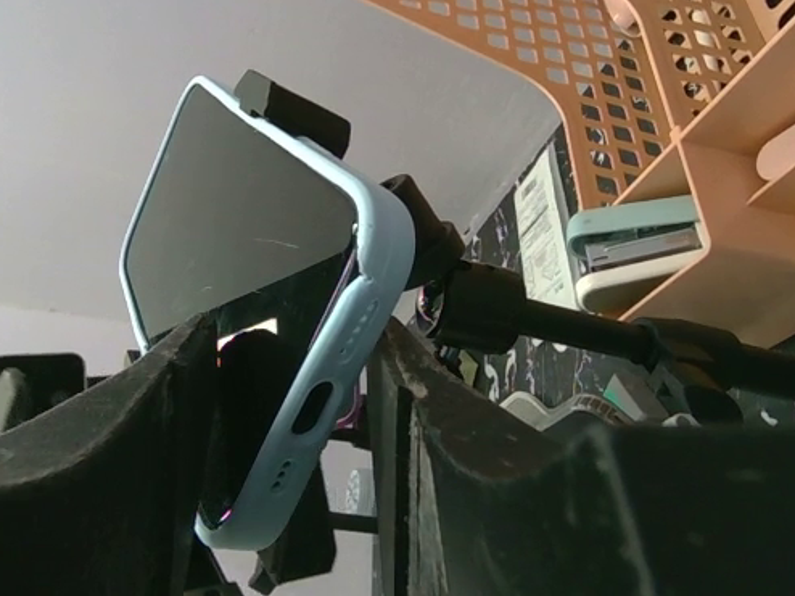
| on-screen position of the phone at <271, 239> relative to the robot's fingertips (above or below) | Above. |
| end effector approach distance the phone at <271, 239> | 0.8 centimetres. |
